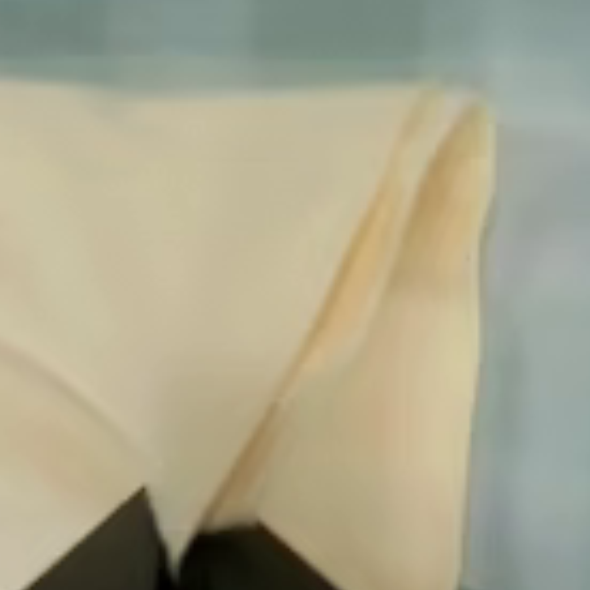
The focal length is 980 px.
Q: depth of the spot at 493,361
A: 0.22 meters
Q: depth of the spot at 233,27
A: 0.23 meters
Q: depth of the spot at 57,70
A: 0.25 meters
